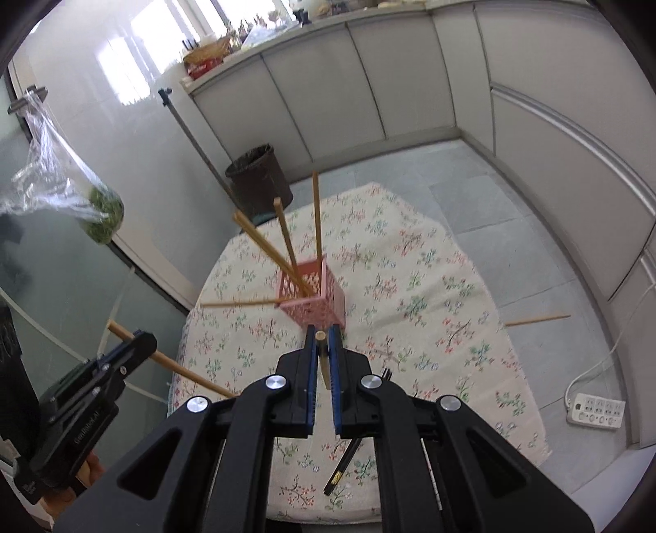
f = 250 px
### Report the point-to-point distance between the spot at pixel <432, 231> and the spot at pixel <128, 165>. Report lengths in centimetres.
86.8

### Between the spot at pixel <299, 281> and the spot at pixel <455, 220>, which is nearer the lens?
spot at pixel <299, 281>

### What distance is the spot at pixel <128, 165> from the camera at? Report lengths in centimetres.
56.3

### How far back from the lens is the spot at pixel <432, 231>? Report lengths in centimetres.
45.1

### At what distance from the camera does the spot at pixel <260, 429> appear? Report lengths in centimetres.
5.6

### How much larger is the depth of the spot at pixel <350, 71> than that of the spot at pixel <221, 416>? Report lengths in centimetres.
80.6

